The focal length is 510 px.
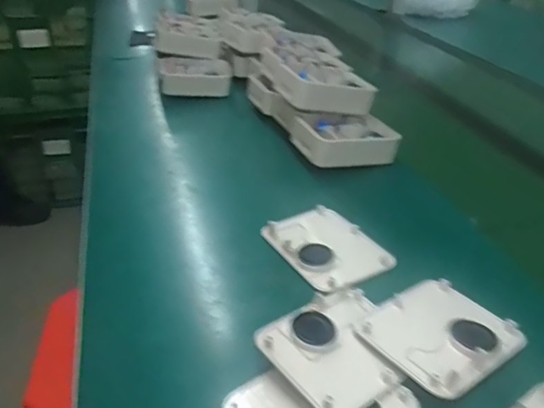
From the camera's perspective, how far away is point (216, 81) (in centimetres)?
94.8

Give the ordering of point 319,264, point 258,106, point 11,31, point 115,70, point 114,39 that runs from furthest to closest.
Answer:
point 11,31
point 114,39
point 115,70
point 258,106
point 319,264

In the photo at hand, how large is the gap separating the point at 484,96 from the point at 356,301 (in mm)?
744

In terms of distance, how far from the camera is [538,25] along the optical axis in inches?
56.87

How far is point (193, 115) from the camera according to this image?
0.971 metres

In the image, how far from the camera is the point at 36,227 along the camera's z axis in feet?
6.565

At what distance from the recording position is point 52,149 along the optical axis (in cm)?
185.4

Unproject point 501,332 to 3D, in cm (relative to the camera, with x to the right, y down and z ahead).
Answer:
(19.8, 11.1, 45.8)

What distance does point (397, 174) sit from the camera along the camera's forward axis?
29.14 inches

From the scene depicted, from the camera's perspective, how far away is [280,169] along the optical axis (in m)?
0.993

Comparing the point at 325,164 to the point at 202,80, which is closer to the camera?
the point at 325,164

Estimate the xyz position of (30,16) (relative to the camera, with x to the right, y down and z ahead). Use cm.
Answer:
(-85.4, -66.2, 175.5)

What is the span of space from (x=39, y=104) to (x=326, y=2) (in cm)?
103.2

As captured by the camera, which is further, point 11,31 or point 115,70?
point 11,31

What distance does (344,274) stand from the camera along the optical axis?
0.529 metres

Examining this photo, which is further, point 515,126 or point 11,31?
point 11,31

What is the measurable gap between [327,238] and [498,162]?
10.08 inches

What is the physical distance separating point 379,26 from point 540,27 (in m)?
0.438

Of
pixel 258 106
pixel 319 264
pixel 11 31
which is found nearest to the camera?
pixel 319 264

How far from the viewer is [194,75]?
3.101 feet

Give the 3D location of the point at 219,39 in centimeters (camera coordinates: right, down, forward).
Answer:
(-10.9, -34.0, 105.2)

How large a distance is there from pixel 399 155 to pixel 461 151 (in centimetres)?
8.0

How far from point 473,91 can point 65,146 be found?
1.415m
